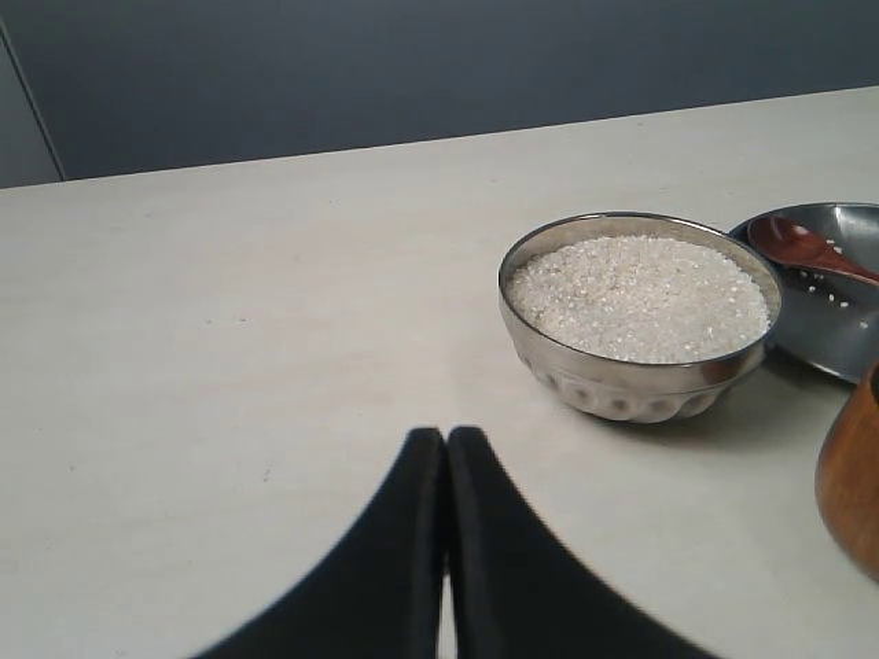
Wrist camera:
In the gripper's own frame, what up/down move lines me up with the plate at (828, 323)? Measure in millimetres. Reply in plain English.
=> Move 81 mm down.
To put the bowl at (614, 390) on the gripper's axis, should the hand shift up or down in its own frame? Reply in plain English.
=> It's down in the gripper's frame.
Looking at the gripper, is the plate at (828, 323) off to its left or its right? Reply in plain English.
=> The plate? right.
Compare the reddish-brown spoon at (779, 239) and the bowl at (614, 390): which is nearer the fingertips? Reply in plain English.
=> Pretty sure it's the bowl.
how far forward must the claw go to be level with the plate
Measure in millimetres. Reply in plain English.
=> Around 266 mm forward.
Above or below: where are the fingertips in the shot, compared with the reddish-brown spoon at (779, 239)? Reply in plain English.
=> The fingertips appear below the reddish-brown spoon at (779, 239) in the shot.
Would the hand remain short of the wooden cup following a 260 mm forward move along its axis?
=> no
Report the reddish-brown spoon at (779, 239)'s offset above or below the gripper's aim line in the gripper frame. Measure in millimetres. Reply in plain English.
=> It's 49 mm down.
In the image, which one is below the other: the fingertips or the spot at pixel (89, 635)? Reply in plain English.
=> In the image, the spot at pixel (89, 635) is below the fingertips.
